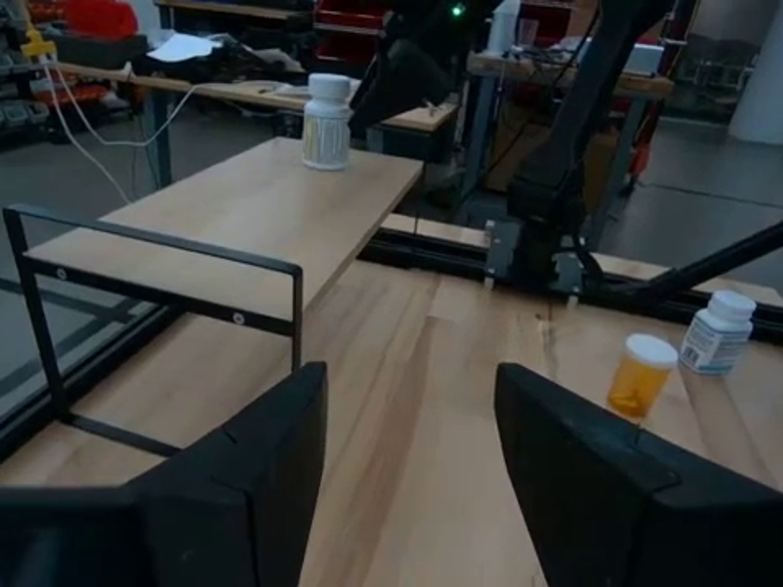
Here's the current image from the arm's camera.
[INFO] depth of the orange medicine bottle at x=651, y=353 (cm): 46.8
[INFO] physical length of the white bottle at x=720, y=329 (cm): 9.0
